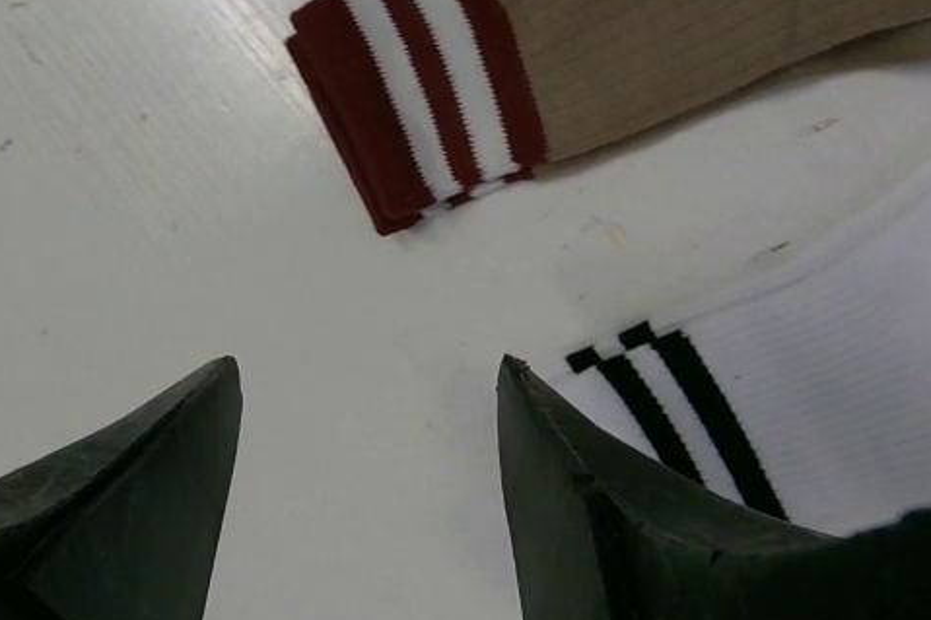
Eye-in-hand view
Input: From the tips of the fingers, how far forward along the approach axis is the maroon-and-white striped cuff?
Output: 116 mm
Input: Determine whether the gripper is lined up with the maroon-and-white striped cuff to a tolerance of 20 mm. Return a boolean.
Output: True
